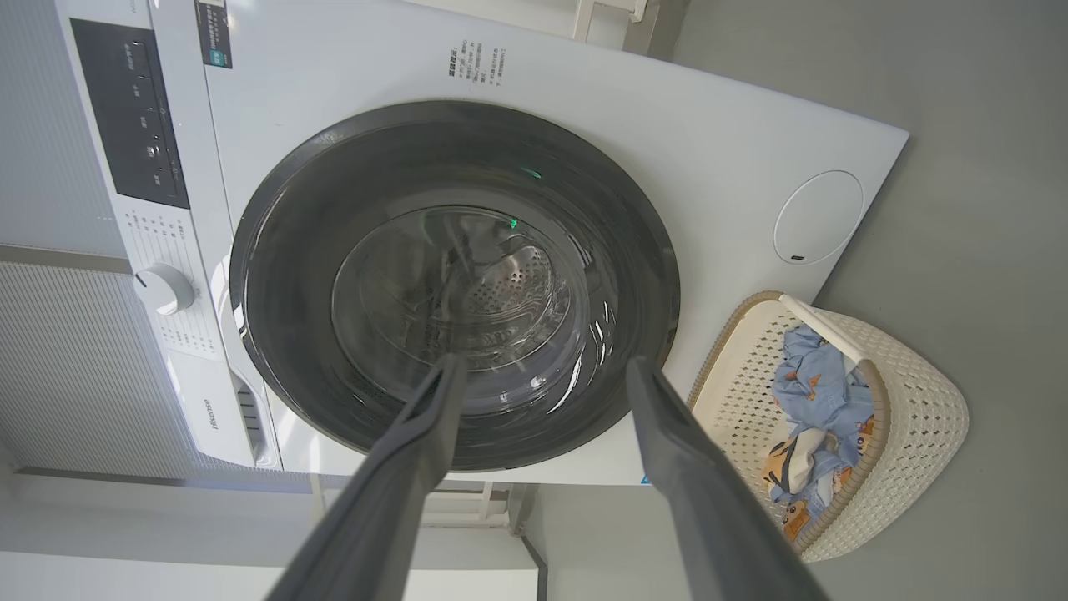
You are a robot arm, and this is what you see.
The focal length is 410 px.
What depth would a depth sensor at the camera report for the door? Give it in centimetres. 37.0 cm
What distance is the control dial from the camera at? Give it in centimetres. 41.0 cm
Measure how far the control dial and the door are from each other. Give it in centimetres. 16.0 cm
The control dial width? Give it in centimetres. 5.2 cm
